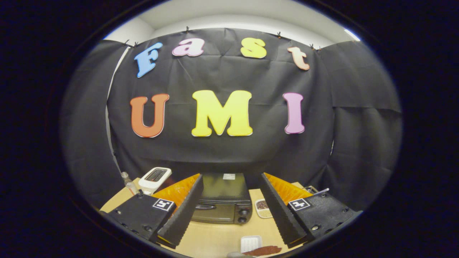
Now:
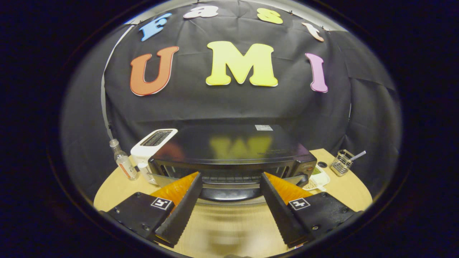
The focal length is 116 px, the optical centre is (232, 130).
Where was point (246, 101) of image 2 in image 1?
[224, 149]
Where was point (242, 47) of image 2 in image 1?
[223, 97]
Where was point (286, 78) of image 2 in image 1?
[261, 126]
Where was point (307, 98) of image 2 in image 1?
[281, 141]
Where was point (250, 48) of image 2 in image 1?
[229, 97]
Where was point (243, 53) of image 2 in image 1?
[222, 104]
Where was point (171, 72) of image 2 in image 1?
[164, 121]
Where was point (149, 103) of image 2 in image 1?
[148, 144]
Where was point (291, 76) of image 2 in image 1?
[266, 122]
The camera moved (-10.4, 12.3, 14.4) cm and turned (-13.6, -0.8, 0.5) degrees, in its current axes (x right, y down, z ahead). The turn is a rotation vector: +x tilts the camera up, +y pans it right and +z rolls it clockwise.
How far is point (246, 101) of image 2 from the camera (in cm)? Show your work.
Match in image 1: (224, 149)
Lens distortion: too large to triangulate
Depth by eye ≈ 52.5 cm
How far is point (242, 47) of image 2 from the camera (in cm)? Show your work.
Match in image 1: (223, 97)
Lens distortion: too large to triangulate
Depth by eye ≈ 43.8 cm
